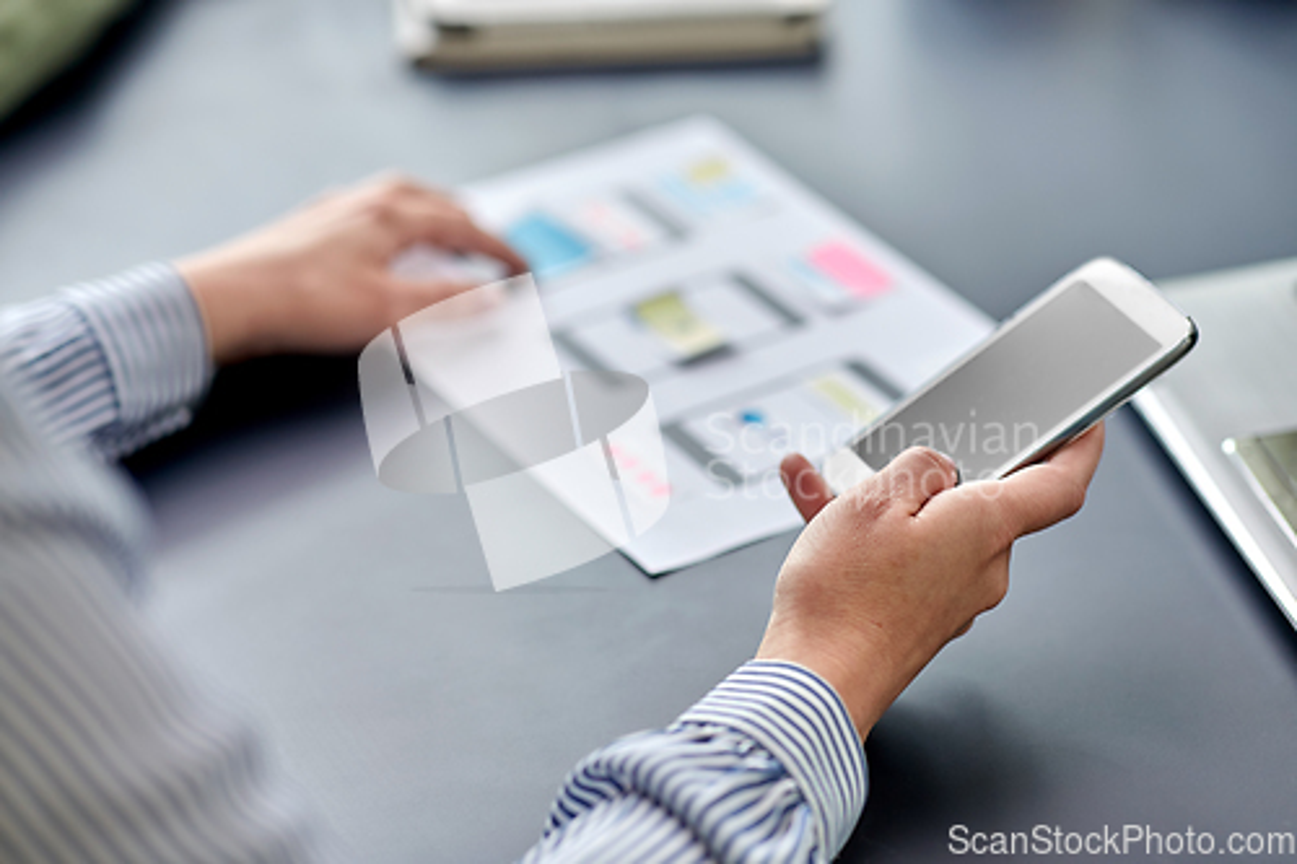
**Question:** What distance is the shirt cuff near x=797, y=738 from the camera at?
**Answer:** 69.1 cm.

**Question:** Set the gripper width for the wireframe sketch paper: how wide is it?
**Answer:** 20.5 cm.

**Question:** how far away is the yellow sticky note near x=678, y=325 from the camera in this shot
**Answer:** 92.5 cm.

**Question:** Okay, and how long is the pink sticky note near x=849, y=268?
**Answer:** 4.3 cm.

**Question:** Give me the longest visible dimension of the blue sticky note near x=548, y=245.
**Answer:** 4.4 cm.

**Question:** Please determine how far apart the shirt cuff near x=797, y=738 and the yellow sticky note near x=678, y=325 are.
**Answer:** 28.8 cm.

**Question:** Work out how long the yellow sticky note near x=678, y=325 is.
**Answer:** 4.5 cm.

